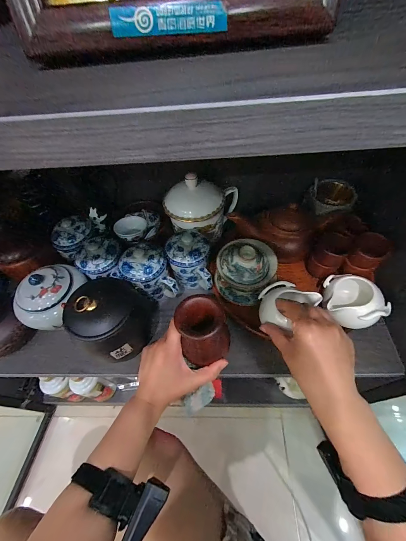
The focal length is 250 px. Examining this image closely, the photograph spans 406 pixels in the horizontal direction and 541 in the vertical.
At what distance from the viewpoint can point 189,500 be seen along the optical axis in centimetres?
38.4

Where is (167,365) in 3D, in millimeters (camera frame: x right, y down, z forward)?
(-52, 138, 357)

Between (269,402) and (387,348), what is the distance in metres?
0.38

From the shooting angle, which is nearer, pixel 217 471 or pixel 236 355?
pixel 236 355

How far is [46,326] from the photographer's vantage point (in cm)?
40.0

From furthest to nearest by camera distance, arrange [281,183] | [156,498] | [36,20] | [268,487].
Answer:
[268,487] → [281,183] → [156,498] → [36,20]

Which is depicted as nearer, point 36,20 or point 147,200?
point 36,20

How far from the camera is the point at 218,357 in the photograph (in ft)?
1.18

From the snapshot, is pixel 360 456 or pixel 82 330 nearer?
pixel 360 456

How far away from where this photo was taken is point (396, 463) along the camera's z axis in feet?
0.83

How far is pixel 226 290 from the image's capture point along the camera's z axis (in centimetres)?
45.1

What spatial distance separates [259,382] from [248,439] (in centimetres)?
18.8

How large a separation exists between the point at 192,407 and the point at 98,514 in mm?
153

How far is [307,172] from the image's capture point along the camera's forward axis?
1.570 ft

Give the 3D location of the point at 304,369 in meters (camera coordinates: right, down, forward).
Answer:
(0.117, 0.115, 0.285)

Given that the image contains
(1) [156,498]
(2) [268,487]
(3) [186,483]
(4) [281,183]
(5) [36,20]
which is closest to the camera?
(5) [36,20]

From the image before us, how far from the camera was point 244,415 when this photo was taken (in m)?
0.77

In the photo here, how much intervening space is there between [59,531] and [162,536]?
177 mm

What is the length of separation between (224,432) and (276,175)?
2.436 feet

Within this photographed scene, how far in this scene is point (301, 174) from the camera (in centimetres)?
48.2

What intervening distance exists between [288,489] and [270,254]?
67.3 centimetres

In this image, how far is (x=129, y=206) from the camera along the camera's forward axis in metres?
0.53

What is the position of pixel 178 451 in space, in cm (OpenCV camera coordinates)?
(-4.5, 32.5, 44.0)
